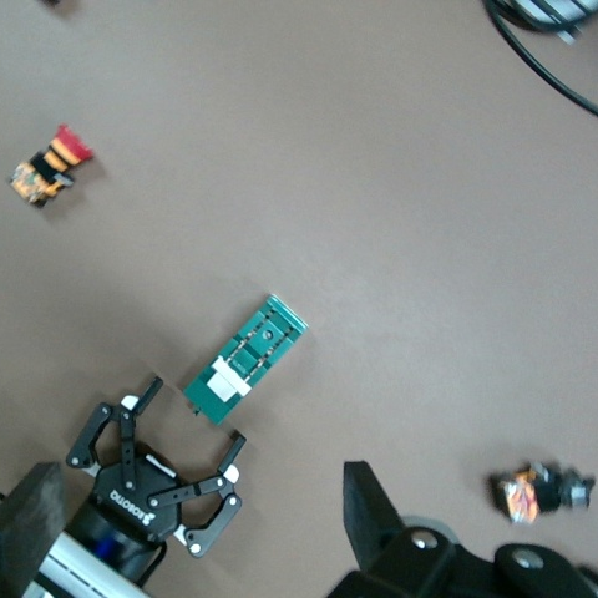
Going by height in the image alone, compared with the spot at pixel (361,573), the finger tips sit higher.
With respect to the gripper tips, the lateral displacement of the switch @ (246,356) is 2.2cm to the right.
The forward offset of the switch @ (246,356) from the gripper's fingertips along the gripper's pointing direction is 25.8cm.
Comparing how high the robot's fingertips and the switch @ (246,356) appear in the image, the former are lower.
